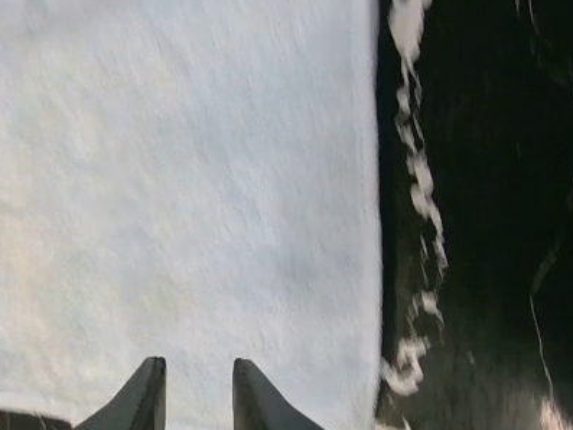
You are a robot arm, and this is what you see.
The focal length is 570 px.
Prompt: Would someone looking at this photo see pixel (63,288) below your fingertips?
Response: no

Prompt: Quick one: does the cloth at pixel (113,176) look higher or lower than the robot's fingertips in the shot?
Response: higher

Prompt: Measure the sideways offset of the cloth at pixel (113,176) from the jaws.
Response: 4.0cm to the left

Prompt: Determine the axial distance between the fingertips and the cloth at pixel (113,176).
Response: 13.2cm

